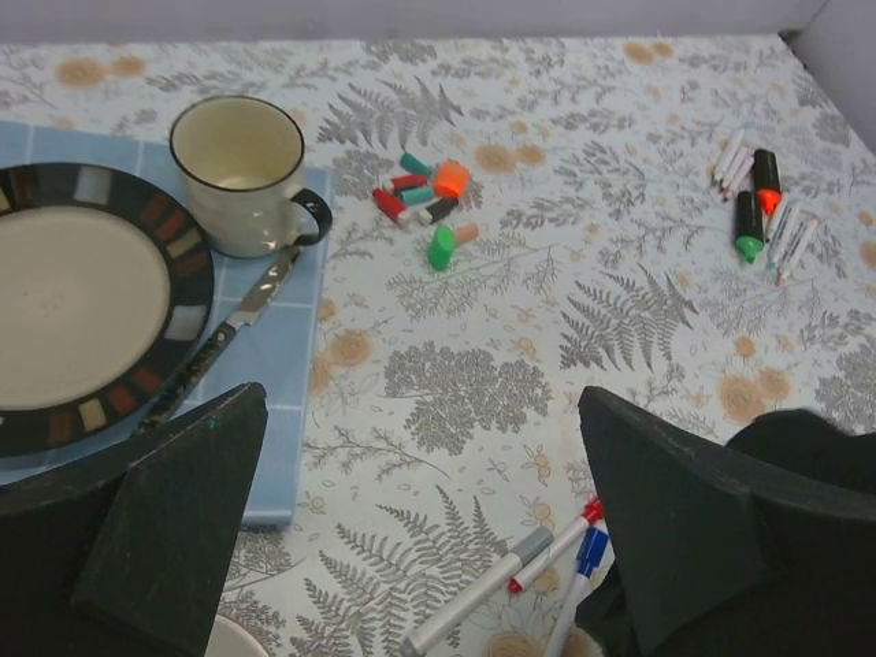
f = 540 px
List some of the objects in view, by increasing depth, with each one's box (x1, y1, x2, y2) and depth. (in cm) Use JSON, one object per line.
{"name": "white marker", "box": [400, 527, 553, 657], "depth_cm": 33.1}
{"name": "red marker", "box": [509, 498, 604, 594], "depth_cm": 37.6}
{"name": "plate", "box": [0, 163, 214, 457], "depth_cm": 38.2}
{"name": "blue placemat", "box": [0, 122, 331, 524], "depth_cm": 39.4}
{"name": "white mug", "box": [170, 96, 333, 257], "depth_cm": 40.0}
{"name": "knife", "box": [131, 245, 301, 437], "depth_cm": 41.1}
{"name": "green marker cap", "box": [427, 224, 456, 271], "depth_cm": 43.4}
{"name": "red marker", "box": [372, 189, 405, 223], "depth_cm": 46.5}
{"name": "orange marker cap", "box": [453, 223, 479, 246], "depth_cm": 47.0}
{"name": "orange marker cap", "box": [433, 160, 469, 198], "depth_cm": 48.6}
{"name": "green marker cap", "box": [735, 235, 764, 264], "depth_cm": 52.0}
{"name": "white marker", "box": [768, 204, 801, 268], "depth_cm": 53.9}
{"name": "white marker", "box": [777, 218, 820, 286], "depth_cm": 54.8}
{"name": "orange marker cap", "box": [757, 189, 782, 216], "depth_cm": 55.9}
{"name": "white marker", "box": [712, 129, 745, 185], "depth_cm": 58.3}

